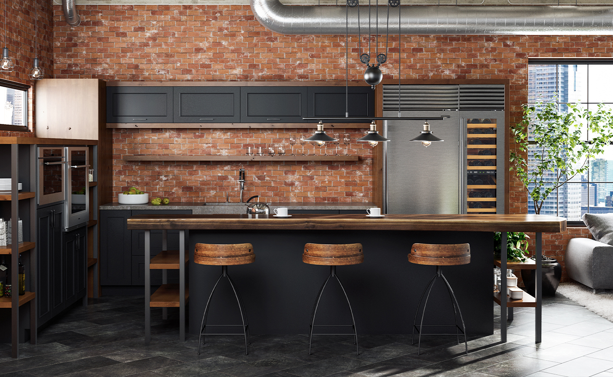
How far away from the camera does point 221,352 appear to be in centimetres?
421

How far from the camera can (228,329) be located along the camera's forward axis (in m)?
4.67

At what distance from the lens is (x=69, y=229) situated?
5215 mm

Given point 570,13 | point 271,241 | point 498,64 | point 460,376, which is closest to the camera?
point 460,376

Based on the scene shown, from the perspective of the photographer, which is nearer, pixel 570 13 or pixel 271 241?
pixel 271 241

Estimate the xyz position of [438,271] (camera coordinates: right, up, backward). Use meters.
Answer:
(1.08, -0.68, -4.23)

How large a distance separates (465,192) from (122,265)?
4300 millimetres

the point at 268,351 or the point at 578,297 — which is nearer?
the point at 268,351

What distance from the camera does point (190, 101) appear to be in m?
6.63

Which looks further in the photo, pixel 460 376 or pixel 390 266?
pixel 390 266

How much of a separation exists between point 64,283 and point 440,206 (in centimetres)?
433

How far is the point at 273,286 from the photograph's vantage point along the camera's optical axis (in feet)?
15.4

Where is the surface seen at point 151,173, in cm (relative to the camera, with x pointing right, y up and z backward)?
(-211, 20, -704)

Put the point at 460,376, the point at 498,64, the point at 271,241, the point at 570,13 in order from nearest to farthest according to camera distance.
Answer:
the point at 460,376, the point at 271,241, the point at 570,13, the point at 498,64

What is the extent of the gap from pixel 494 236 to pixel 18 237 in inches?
168

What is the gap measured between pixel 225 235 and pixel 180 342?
3.26ft

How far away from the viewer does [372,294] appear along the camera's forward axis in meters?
4.68

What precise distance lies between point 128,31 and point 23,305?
13.0ft

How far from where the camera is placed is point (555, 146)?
21.1ft

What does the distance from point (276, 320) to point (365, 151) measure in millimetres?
3123

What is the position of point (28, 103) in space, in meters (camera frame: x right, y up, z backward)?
(-3.38, 1.03, -6.28)

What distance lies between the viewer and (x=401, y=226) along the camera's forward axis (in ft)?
14.0

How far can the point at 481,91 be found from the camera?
21.1ft
